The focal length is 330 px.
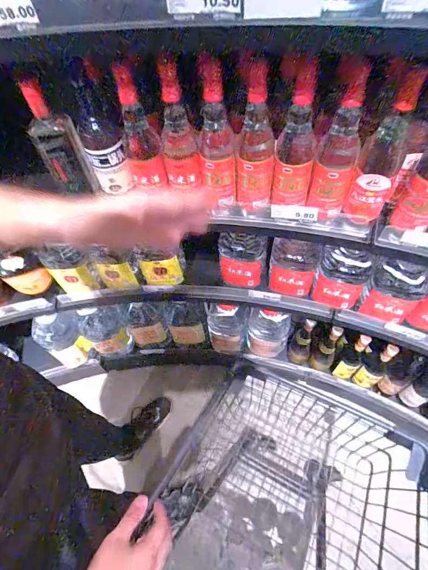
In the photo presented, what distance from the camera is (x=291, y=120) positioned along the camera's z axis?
0.543 meters

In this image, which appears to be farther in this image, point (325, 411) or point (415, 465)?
point (325, 411)

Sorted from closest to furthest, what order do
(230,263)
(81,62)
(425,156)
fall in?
(81,62), (425,156), (230,263)

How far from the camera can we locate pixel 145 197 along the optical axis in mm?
687

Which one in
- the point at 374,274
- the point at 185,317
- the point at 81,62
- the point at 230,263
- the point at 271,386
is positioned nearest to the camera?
the point at 81,62

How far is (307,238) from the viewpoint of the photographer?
2.261 ft

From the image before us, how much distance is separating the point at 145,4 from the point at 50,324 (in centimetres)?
88.7

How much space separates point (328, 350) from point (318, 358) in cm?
6.0

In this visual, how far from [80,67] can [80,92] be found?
0.042m

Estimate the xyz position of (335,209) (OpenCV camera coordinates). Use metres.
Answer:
(0.228, -0.141, 0.613)

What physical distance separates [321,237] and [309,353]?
522 mm

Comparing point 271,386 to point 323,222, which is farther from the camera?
point 271,386

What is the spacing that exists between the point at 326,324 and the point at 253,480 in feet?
1.964

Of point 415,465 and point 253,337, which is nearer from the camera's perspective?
point 415,465

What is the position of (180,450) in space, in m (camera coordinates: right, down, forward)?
(-0.122, 0.599, 1.183)

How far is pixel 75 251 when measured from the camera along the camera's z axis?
83.8cm

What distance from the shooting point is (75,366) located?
1.177 meters

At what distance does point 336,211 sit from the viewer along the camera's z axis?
61.5 cm

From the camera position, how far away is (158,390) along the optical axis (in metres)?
1.281

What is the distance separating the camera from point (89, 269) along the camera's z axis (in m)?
0.887

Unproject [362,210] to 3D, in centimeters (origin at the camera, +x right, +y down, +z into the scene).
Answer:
(27.2, -13.6, 59.7)

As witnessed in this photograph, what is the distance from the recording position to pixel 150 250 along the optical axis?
83.5 centimetres

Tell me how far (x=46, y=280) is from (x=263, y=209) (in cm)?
62.9
